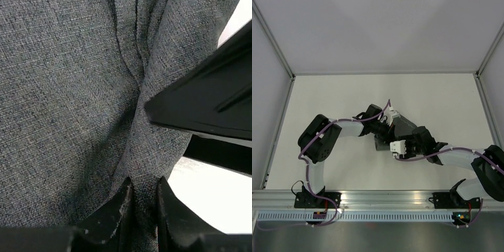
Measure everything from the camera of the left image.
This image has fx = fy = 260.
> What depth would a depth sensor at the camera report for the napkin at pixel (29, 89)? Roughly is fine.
132 mm
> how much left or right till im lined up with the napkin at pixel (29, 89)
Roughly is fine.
58 mm left
